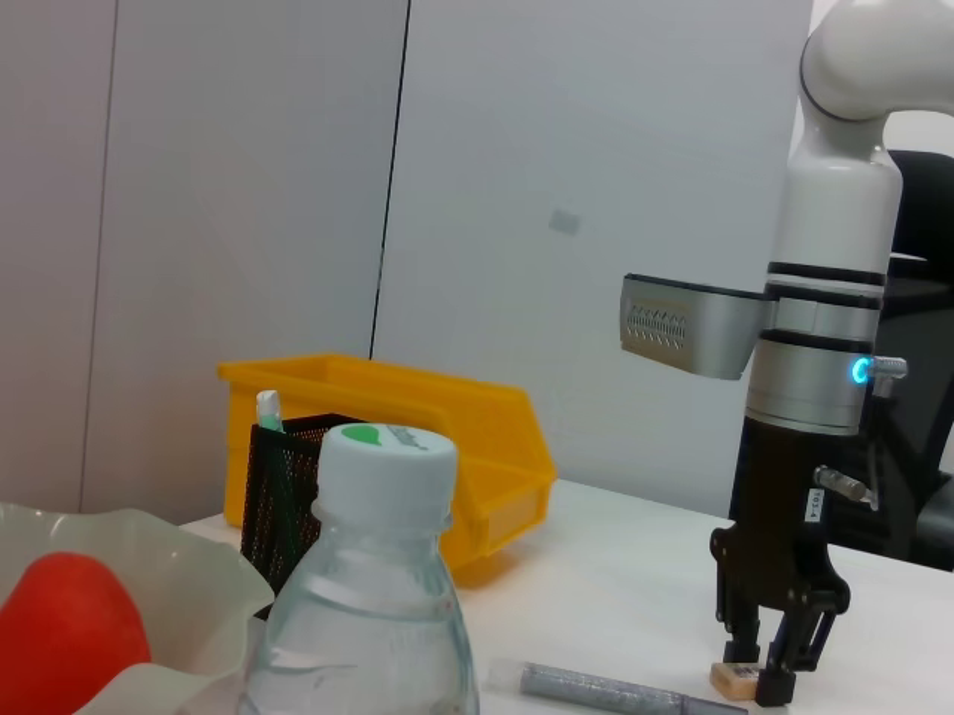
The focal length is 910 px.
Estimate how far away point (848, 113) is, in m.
0.445
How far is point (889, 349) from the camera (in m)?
1.670
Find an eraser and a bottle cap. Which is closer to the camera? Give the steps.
Eraser: pixel (737, 682), depth ≈ 48.3 cm
Bottle cap: pixel (388, 464), depth ≈ 19.7 cm
Compare the depths: 19.7 < 48.3
Answer: bottle cap
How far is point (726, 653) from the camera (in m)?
0.512
